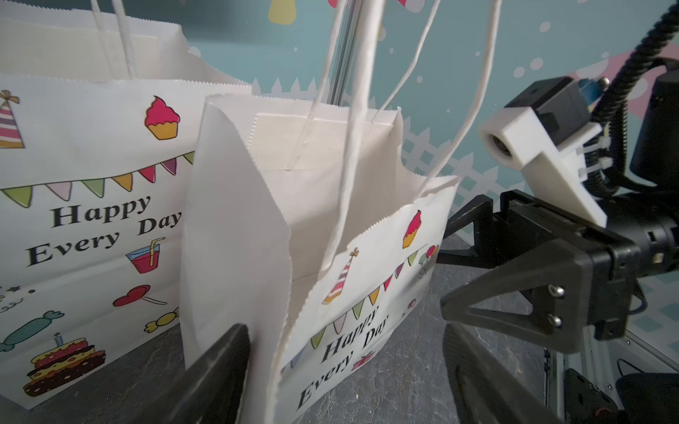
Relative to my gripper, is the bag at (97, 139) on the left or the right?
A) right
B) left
B) left

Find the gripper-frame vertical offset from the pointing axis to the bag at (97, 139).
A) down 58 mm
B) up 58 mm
B) up 58 mm

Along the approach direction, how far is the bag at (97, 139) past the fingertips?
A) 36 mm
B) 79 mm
B) 79 mm

